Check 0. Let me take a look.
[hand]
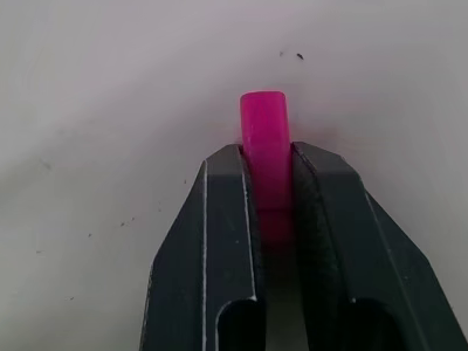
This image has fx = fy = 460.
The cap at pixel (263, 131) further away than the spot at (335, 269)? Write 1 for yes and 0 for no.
1
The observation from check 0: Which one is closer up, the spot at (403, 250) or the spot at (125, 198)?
The spot at (403, 250)
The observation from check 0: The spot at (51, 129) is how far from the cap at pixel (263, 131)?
0.050 m
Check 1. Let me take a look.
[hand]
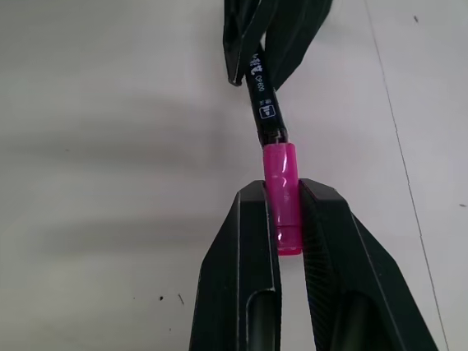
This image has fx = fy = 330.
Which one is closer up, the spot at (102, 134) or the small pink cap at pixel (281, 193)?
The small pink cap at pixel (281, 193)
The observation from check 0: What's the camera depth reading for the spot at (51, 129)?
0.105 m
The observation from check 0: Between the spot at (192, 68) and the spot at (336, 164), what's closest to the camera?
The spot at (336, 164)
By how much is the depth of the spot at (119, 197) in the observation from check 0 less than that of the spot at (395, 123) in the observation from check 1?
0.170 m
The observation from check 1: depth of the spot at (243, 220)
0.074 m
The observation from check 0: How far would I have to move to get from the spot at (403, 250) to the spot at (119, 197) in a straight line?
0.060 m
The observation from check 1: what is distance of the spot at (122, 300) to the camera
0.138 m
